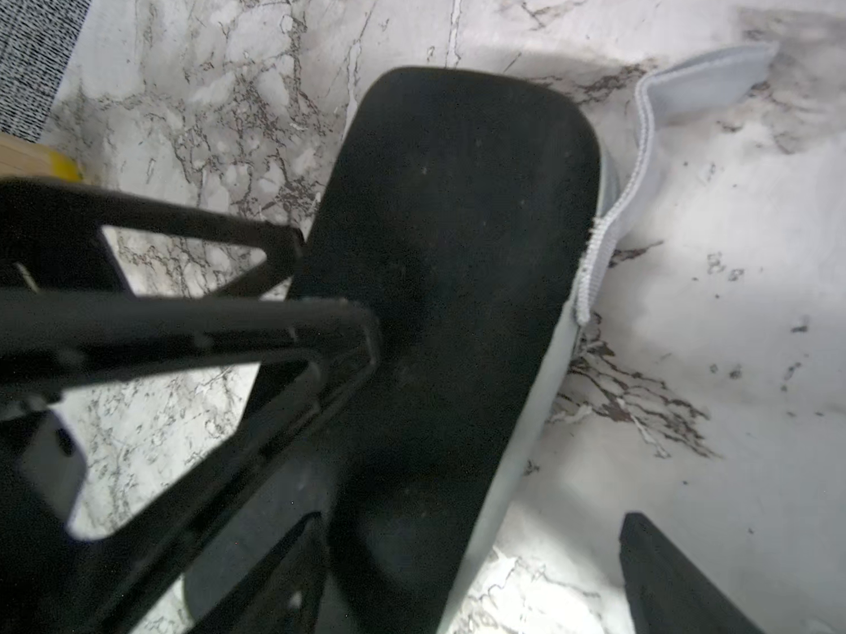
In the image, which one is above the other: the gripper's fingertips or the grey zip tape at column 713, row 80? the grey zip tape at column 713, row 80
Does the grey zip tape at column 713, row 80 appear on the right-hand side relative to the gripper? yes
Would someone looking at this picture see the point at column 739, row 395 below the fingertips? no
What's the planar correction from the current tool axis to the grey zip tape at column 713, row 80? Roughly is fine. right by 7 cm, then up by 10 cm
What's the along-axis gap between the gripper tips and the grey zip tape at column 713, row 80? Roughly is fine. 6 cm
